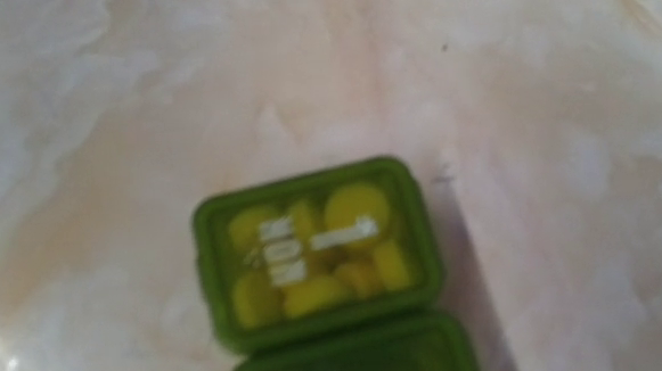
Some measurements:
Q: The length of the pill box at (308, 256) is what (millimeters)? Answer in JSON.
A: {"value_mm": 41}
